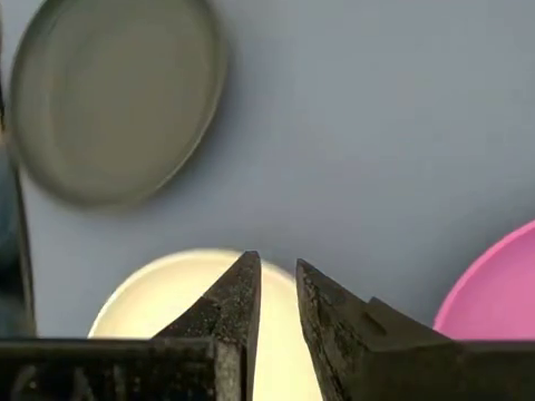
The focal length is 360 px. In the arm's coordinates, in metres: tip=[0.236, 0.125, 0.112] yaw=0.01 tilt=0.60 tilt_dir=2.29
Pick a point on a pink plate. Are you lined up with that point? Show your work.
Pink plate: at (519, 299)
Spot straight below the gripper: (337, 248)
Offset right in the image: about 0.092 m
Offset up in the image: about -0.024 m
Image right, in the arm's axes = (cos(yaw), sin(yaw)) = (cos(0.01), sin(0.01)) = (1.000, 0.010)
Image up, in the arm's axes = (-sin(yaw), cos(yaw)) = (-0.010, 1.000)
Move = offset right * image right + offset up * image up = 0.092 * (1.000, 0.010) + (-0.024) * (-0.010, 1.000) = (0.092, -0.023) m
Goal = tip + move = (0.236, 0.125) + (0.092, -0.023) = (0.328, 0.102) m
Distance to move = sqrt(0.092^2 + (-0.023)^2) = 0.095 m
Lined up (within 0.02 m)? 0.095 >= 0.02, so no
